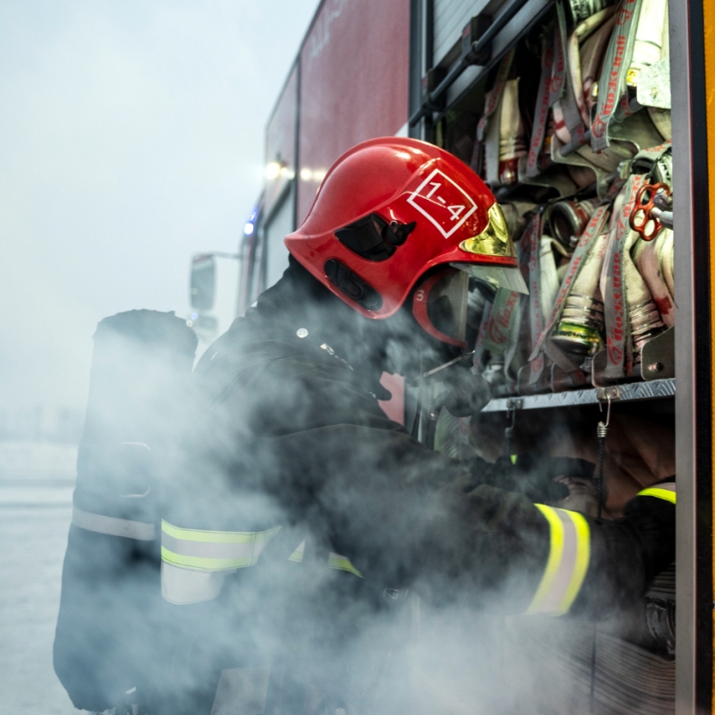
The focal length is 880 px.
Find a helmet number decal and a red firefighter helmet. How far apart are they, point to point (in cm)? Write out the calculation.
Helmet number decal: at (442, 202), depth ≈ 130.5 cm
Red firefighter helmet: at (404, 231), depth ≈ 127.3 cm
Difference in the image plane ≈ 7.2 cm
Depth difference = 130.5 − 127.3 = 3.2 cm
Straight-line distance = √(difference in the image plane² + depth difference²) = √(7.2² + 3.2²) = 7.9 cm
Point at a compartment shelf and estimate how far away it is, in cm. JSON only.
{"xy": [586, 395], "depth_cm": 129.5}
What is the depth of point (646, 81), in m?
1.31
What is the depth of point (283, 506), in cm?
104.6
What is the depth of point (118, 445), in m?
1.14
